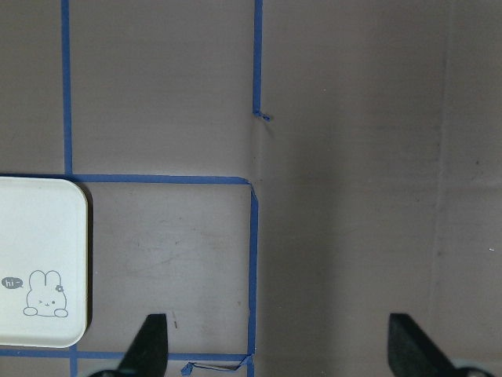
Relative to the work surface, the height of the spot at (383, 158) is 0.000 metres.
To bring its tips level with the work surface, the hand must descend 0.316 metres.
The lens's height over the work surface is 0.470 metres.
